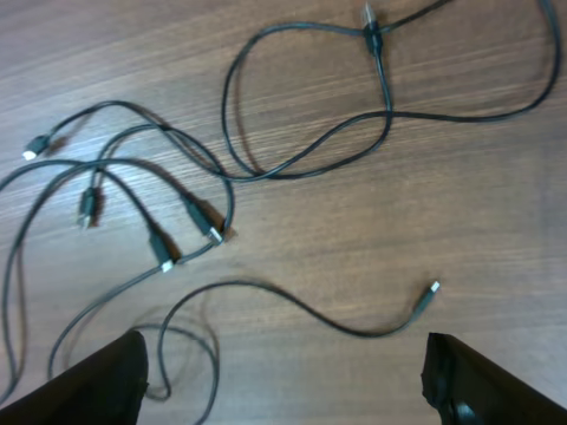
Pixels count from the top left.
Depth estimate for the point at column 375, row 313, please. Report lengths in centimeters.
Approximately 29.1 centimeters.
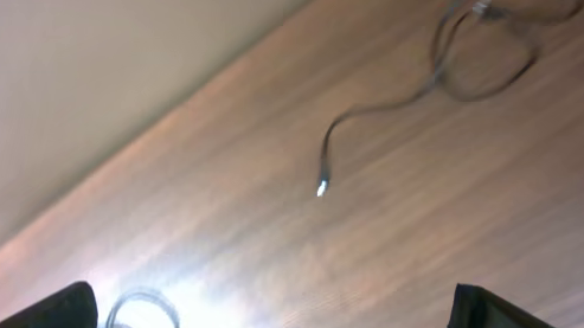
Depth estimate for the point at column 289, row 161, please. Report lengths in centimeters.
Approximately 51.6 centimeters.
